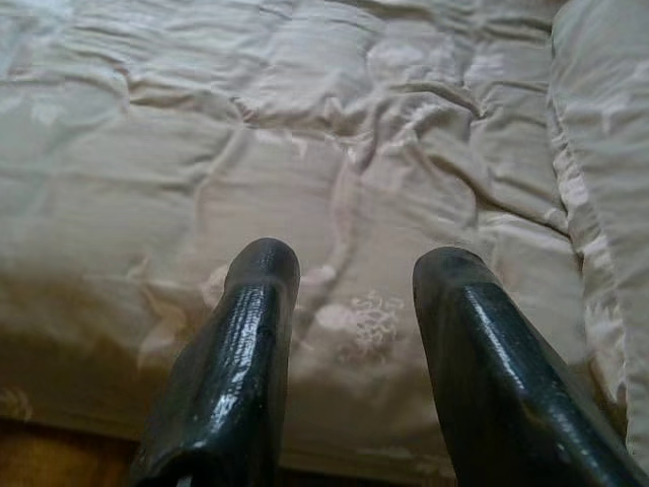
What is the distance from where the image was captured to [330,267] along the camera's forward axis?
1.108ft

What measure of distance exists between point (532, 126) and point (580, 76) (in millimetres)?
68

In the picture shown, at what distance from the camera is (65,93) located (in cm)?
43.9

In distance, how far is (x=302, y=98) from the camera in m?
0.470

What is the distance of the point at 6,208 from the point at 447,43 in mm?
571

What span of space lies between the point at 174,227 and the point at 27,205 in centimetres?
12.8

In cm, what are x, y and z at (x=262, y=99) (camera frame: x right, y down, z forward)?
(-7.3, -16.7, 46.5)

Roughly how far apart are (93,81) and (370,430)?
46.6 centimetres

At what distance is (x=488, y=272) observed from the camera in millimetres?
82

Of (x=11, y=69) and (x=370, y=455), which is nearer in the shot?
(x=370, y=455)

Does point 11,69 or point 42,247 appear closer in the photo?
point 42,247

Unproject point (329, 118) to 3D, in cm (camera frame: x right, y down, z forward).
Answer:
(0.4, -14.2, 45.3)

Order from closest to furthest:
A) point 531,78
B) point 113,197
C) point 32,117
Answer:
point 113,197, point 32,117, point 531,78

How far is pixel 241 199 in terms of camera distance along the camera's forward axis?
0.374m

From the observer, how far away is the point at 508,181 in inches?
16.42

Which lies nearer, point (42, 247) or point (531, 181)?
point (42, 247)

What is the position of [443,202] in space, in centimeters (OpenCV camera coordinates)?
(11.4, -4.2, 39.4)

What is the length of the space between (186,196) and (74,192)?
0.318 ft

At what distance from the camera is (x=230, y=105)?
1.488 ft

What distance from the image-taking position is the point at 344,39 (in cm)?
56.6

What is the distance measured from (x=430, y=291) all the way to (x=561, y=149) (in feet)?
1.370

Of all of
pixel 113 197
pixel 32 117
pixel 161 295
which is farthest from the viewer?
pixel 32 117

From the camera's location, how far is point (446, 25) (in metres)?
0.608
